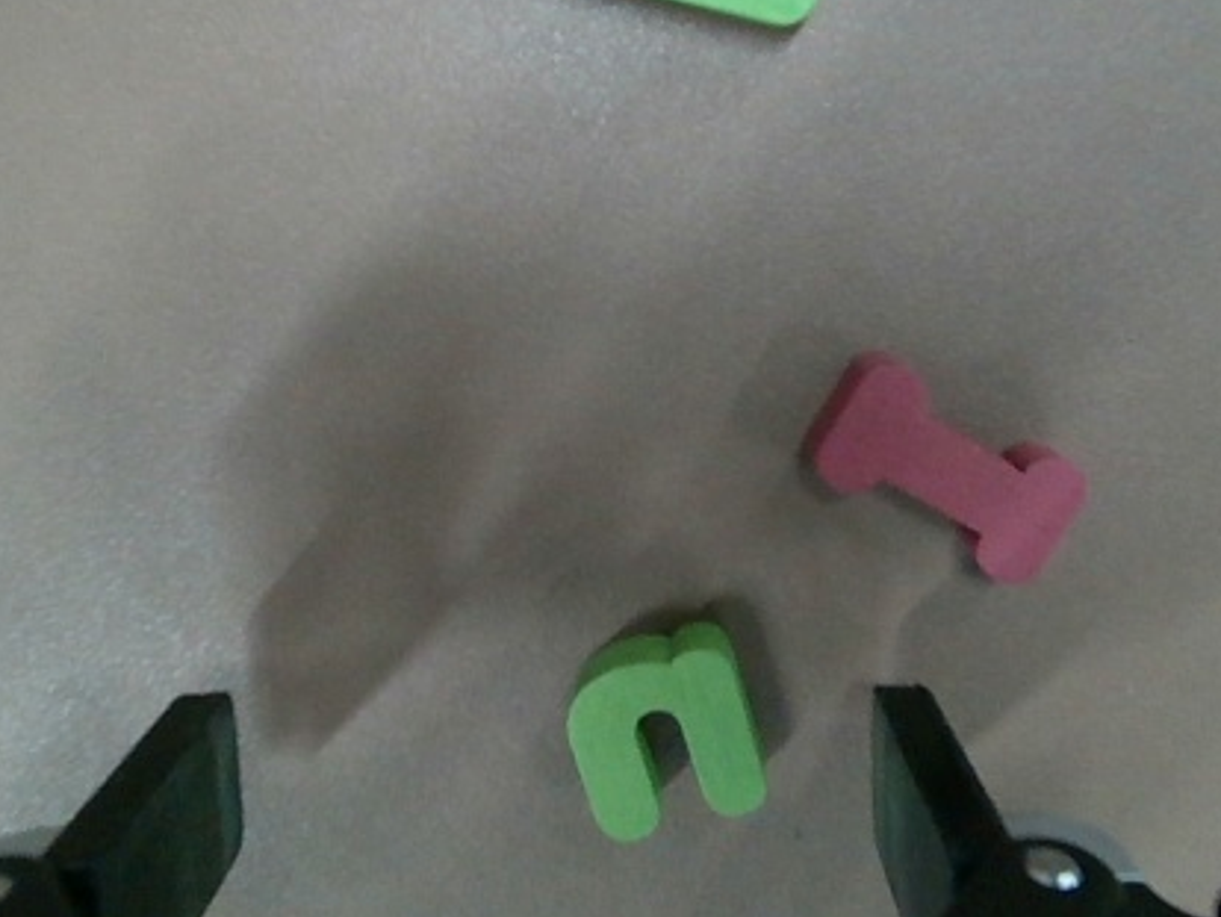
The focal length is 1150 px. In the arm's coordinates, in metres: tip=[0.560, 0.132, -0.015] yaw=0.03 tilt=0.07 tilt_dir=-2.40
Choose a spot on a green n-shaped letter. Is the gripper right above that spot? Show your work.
Green n-shaped letter: at (721, 717)
Going straight down, the gripper lands at: (556, 712)
Error right in the image ≈ 0.022 m
Error up in the image ≈ 0.008 m
Image right, in the arm's axes = (cos(yaw), sin(yaw)) = (cos(0.03), sin(0.03)) = (1.000, 0.030)
Image up, in the arm's axes = (-sin(yaw), cos(yaw)) = (-0.030, 1.000)
Move = error right * image right + error up * image up = 0.022 * (1.000, 0.030) + 0.008 * (-0.030, 1.000) = (0.022, 0.009) m
Target = tip + move = (0.560, 0.132) + (0.022, 0.009) = (0.582, 0.141) m
Length of the move = sqrt(0.022^2 + 0.009^2) = 0.024 m
Lined up (within 0.02 m)? 0.024 >= 0.02, so no
